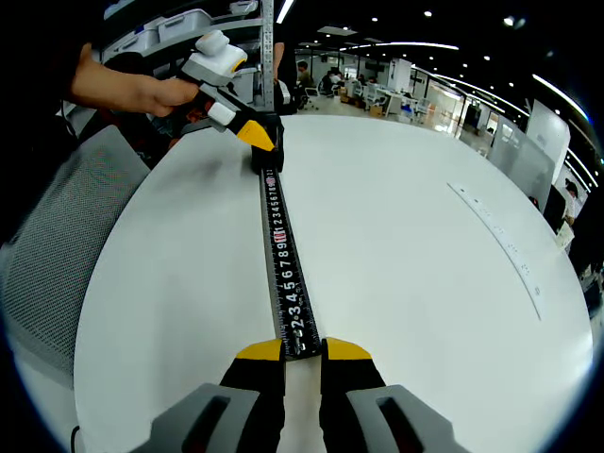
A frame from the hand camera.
### Would a ruler show the tape measure near (x=293, y=310) as wider than 1.4 cm? (Y/N)
Y

